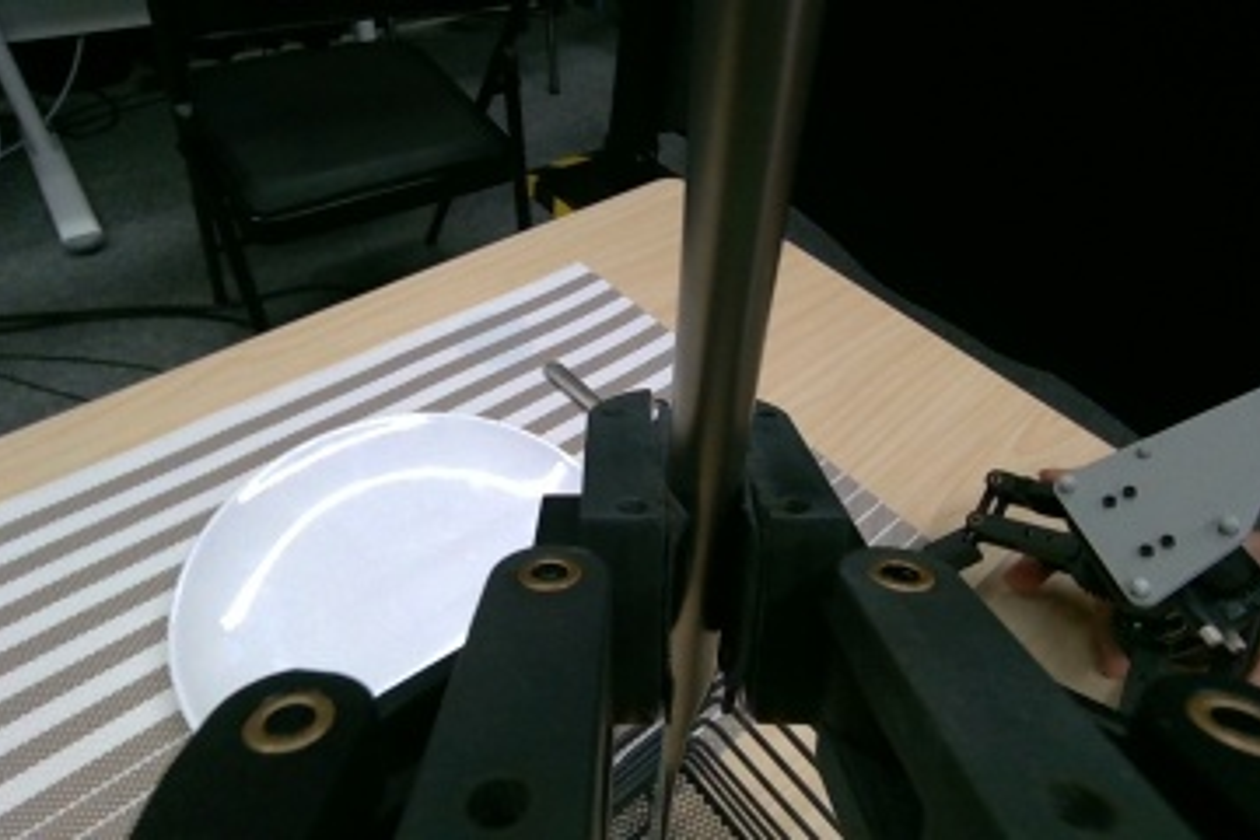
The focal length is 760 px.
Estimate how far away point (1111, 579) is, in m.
0.278
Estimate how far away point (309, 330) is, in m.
0.464
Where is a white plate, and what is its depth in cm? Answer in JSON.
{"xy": [348, 551], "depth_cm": 35.7}
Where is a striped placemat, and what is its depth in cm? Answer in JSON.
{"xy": [29, 719], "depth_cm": 29.8}
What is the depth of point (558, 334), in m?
0.482
